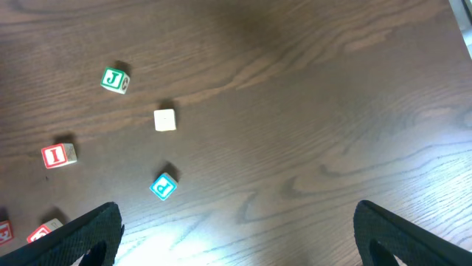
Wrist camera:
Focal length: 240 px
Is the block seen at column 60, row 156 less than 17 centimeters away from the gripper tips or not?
No.
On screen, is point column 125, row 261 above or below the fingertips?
Below.
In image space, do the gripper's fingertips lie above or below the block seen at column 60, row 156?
Below.
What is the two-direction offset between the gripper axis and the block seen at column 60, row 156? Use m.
Left by 0.258 meters and down by 0.107 meters.
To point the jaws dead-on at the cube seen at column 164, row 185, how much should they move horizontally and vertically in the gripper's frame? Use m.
Left by 0.108 meters and down by 0.158 meters.
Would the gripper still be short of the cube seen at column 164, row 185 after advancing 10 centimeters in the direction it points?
Yes.
